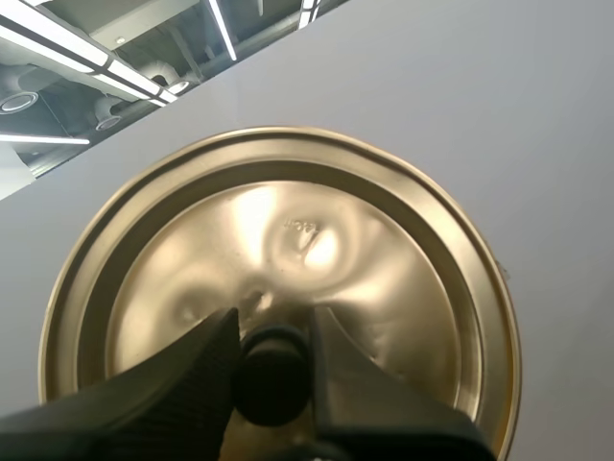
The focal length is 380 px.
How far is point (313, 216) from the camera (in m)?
0.14
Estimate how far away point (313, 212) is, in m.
0.14
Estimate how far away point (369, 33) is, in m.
0.35
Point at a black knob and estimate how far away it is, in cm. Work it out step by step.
Position in the image: (271, 379)
Endpoints: (271, 327), (271, 425)
Apparent size = 425 − 327 = 98 px
Physical size ≈ 2.9 cm
Distance from the camera = focal length × physical size ÷ apparent size = 380 × 2.9 ÷ 98 = 11.2 cm
